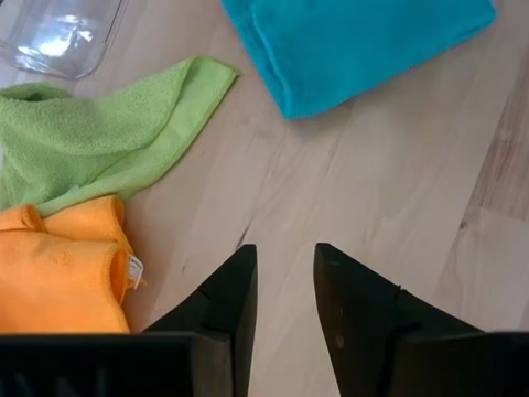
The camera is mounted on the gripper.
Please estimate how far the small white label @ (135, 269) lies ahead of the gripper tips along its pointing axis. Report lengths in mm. 153 millimeters
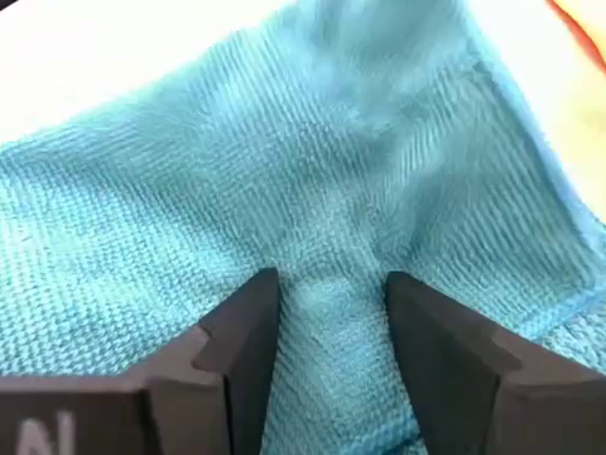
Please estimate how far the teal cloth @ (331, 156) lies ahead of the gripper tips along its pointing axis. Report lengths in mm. 25 millimeters
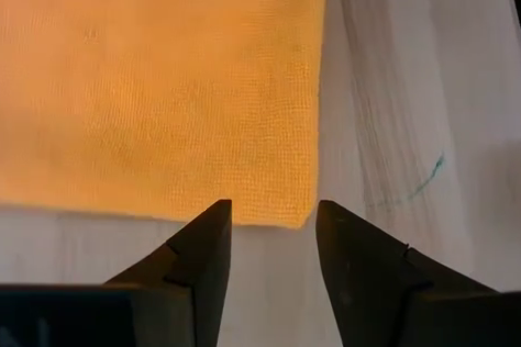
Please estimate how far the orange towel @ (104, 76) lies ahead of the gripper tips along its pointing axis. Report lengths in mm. 72 millimeters
